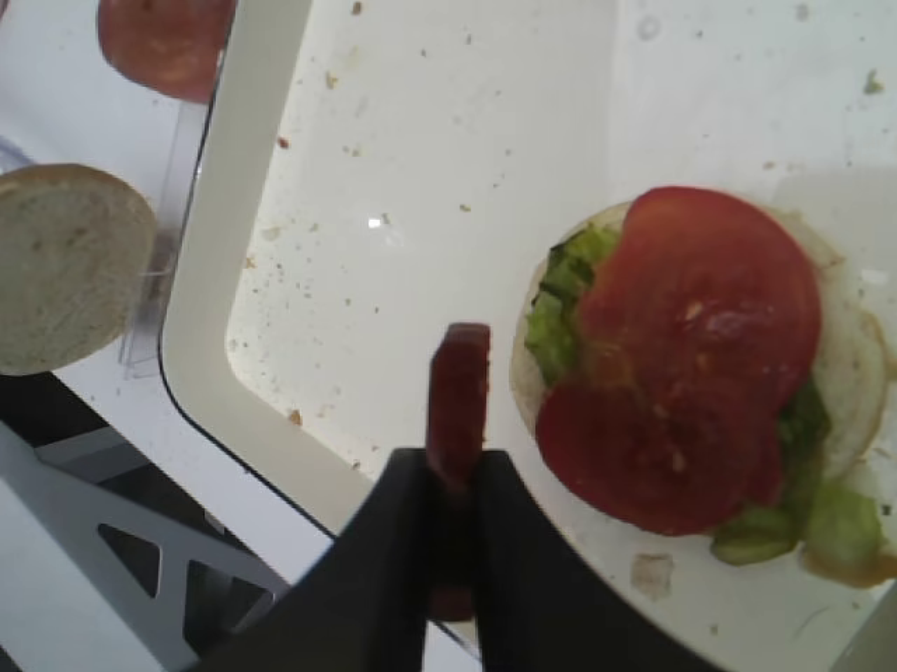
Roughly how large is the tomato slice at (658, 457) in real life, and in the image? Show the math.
Physical span ≈ 5.5 cm
Edge pixels: (542, 456), (761, 459)
Span in pixels = √((761 − 542)² + (459 − 456)²) = 219 px
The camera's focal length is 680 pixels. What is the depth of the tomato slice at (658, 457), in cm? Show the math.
Distance from the camera = focal length × physical span / span in pixels = 680 × 5.5 / 219 = 17.1 cm
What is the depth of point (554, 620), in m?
0.07
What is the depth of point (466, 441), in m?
0.10
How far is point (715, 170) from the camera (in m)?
0.18
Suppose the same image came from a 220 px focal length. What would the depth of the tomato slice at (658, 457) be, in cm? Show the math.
Distance from the camera = focal length × physical span / span in pixels = 220 × 5.5 / 219 = 5.5 cm
